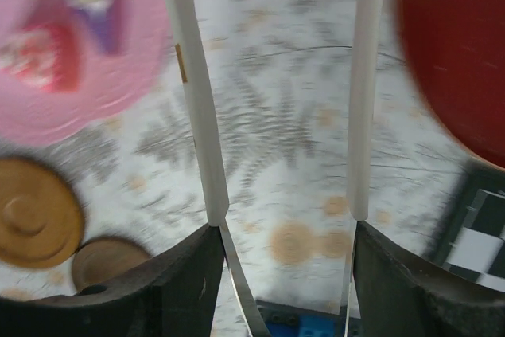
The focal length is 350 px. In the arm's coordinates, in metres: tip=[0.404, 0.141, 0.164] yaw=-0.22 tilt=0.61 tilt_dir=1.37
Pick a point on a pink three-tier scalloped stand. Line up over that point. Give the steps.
Pink three-tier scalloped stand: at (33, 116)
Going straight down, the gripper lands at: (291, 157)
Gap right in the image ≈ -0.214 m
Gap up in the image ≈ 0.038 m
Image right, in the arm's axes = (cos(yaw), sin(yaw)) = (cos(-0.22), sin(-0.22)) = (0.976, -0.218)
Image up, in the arm's axes = (-sin(yaw), cos(yaw)) = (0.218, 0.976)
Move = gap right × image right + gap up × image up = -0.214 × (0.976, -0.218) + 0.038 × (0.218, 0.976) = (-0.201, 0.084) m
Goal = tip + move = (0.404, 0.141) + (-0.201, 0.084) = (0.203, 0.225) m
Length of the move = √((-0.201)² + 0.084²) = 0.218 m
Lined up before the move (within 0.02 m)? 0.218 ≥ 0.02, so no
